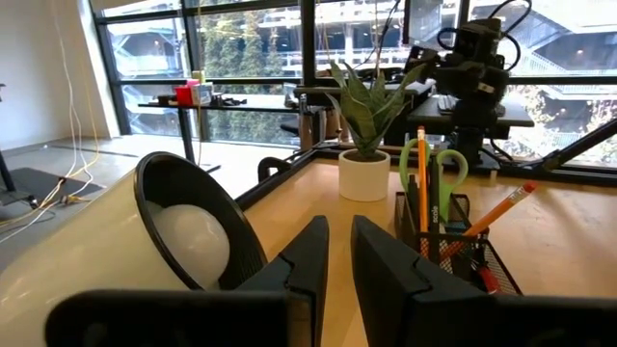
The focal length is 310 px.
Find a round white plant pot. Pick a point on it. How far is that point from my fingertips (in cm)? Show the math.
Where the fingertips would meet: at (340, 231), depth: about 11.0 cm
Round white plant pot: at (362, 174), depth: about 55.7 cm
Forward = object depth - fingertip depth = 55.7 - 11.0 = 44.7 cm
Right of the fingertips: about 8.2 cm
Down from the fingertips: about -2.2 cm
Distance = sqrt(forward^2 + right^2 + down^2) = sqrt(44.7^2 + 8.2^2 + (-2.2)^2) = 45.5 cm
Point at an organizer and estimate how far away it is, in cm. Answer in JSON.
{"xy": [429, 244], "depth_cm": 28.2}
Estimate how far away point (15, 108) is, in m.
3.230
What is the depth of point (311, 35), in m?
1.166
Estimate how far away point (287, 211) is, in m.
0.541
